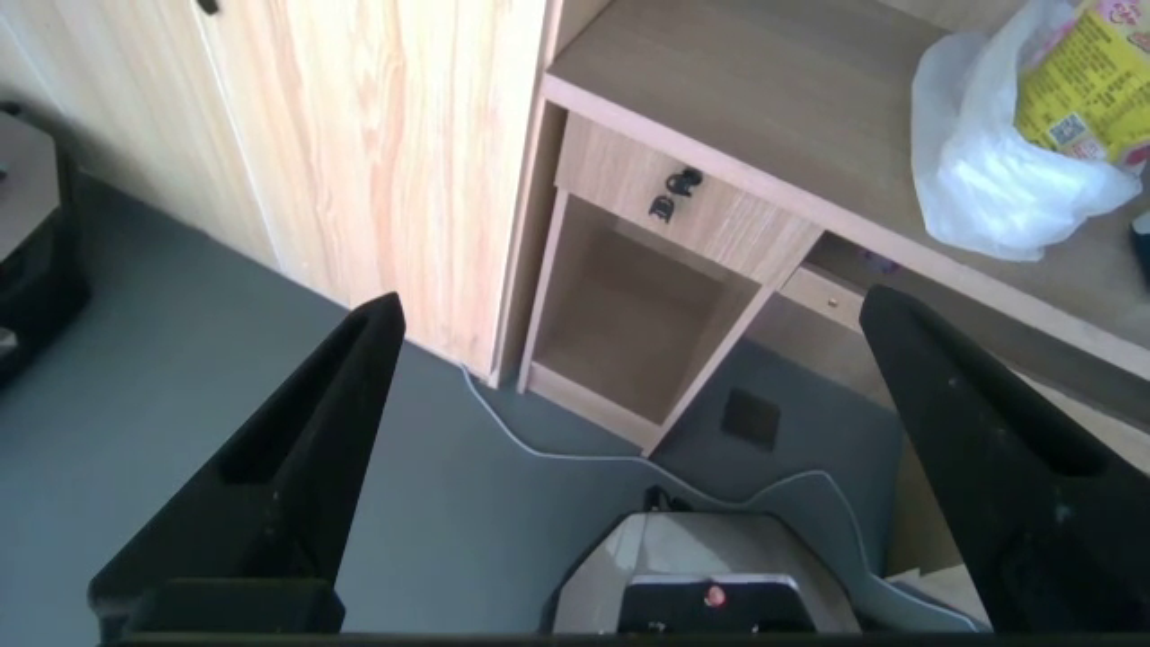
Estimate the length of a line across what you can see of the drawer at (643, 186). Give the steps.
Real size: about 23.6 cm
Endpoints: (563, 148), (771, 246)
Size in the image = sqrt((771 - 563)^2 + (246 - 148)^2) = 230 px
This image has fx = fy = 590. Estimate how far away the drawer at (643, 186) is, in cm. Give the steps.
Depth = focal length * real size / size in the image = 590 * 23.6 / 230 = 60.5 cm
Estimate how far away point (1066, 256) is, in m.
0.55
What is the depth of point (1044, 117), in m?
0.52
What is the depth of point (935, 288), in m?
0.63
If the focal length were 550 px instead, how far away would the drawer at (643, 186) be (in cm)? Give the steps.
Depth = focal length * real size / size in the image = 550 * 23.6 / 230 = 56.4 cm
